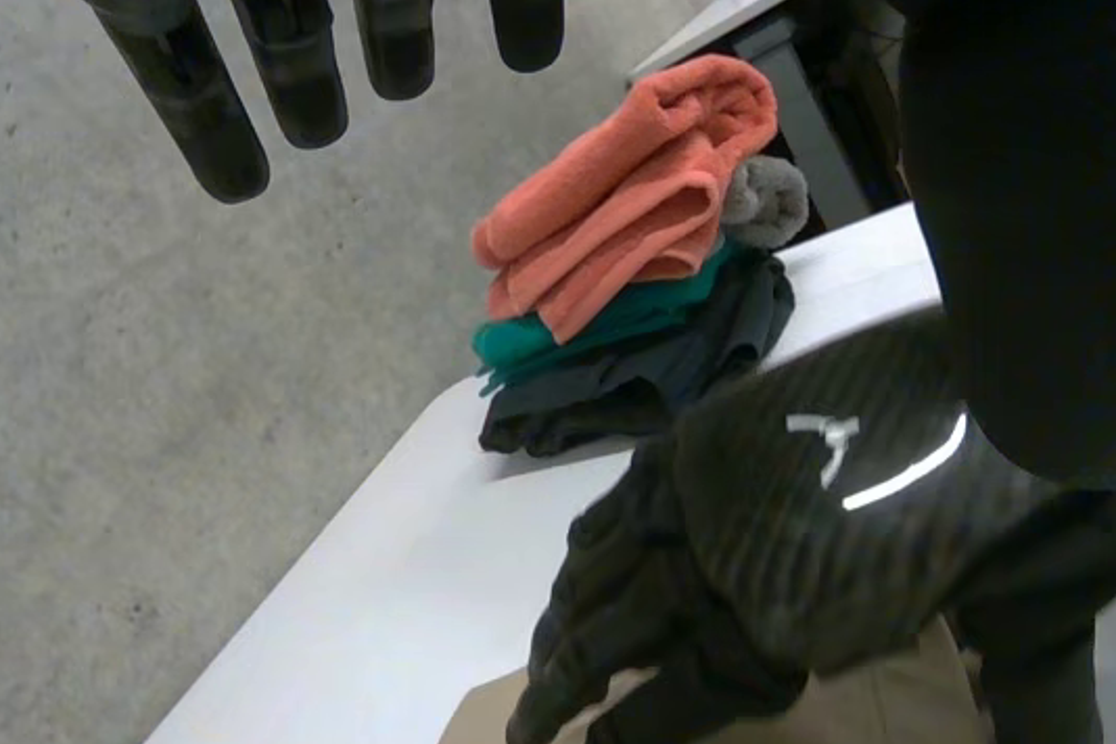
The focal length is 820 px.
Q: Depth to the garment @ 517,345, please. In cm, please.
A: Seen from the camera, the garment @ 517,345 lies at a depth of 65 centimetres.
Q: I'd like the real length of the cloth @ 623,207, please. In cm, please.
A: Tip to tip, the cloth @ 623,207 measures about 26 centimetres.
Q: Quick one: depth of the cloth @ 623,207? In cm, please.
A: Seen from the camera, the cloth @ 623,207 lies at a depth of 55 centimetres.
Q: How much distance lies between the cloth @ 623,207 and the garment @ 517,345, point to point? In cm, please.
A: The actual distance between the cloth @ 623,207 and the garment @ 517,345 is close to 16 centimetres.
